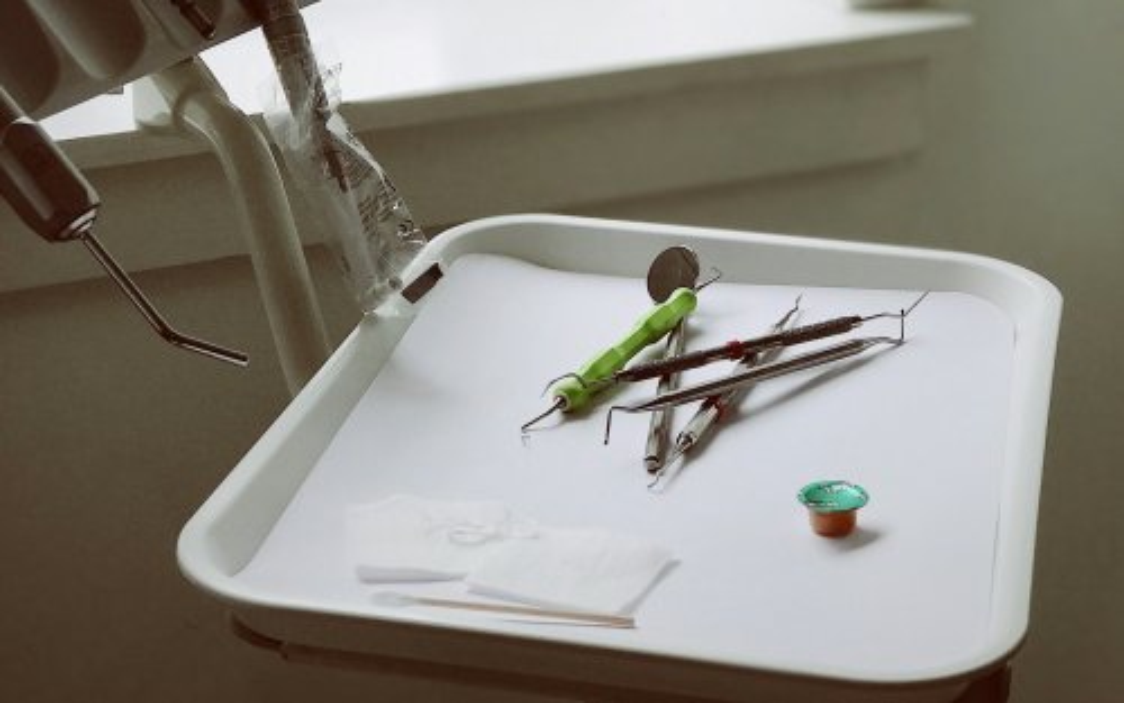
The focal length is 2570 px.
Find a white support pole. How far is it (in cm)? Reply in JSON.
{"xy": [252, 203], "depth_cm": 118.2}
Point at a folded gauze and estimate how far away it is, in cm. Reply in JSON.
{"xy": [572, 571], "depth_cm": 103.0}
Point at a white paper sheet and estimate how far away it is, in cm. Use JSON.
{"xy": [718, 490], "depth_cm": 109.5}
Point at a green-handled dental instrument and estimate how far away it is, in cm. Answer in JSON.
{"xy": [617, 355], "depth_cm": 118.0}
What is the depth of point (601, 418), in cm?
115.6
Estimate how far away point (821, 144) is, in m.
1.538
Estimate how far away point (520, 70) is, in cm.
146.2
